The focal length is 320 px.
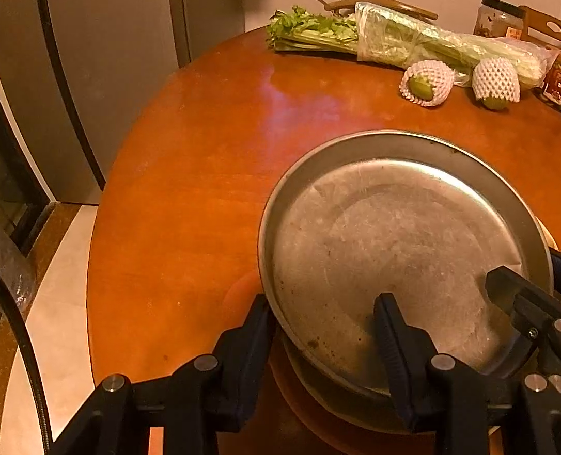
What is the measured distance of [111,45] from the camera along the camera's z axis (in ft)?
2.304

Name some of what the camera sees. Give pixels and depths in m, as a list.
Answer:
- worktop (207, 149): 0.260 m

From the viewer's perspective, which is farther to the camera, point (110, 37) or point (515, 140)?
point (110, 37)

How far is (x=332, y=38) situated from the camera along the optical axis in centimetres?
36.6

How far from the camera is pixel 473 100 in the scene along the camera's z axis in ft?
1.072

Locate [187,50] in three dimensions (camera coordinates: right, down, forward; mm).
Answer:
(-284, -497, 777)

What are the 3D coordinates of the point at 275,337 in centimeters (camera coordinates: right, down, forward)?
(-0.3, 4.5, 12.6)

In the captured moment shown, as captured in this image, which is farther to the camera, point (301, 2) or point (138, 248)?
point (301, 2)

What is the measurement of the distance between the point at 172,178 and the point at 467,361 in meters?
0.229

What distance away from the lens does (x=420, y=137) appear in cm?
15.6

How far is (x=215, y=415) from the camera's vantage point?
0.068 m

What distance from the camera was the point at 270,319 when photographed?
0.365ft

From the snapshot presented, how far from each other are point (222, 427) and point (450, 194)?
0.155 meters

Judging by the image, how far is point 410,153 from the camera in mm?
162

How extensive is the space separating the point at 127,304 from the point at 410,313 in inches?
6.01

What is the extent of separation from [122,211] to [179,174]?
0.054m

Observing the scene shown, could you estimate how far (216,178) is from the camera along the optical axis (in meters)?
0.235

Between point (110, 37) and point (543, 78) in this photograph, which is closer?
point (543, 78)
